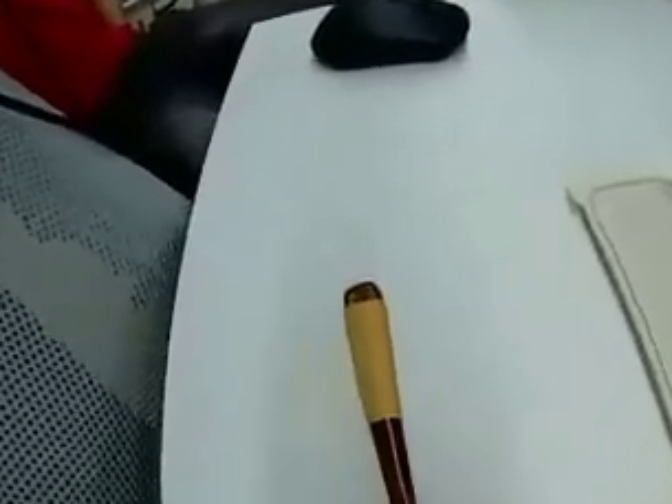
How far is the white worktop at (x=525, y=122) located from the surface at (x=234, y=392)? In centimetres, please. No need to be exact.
~19 cm.

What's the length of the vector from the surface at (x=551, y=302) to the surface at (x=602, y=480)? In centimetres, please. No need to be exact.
~7 cm.

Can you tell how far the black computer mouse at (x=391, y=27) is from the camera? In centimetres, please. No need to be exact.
~26 cm.

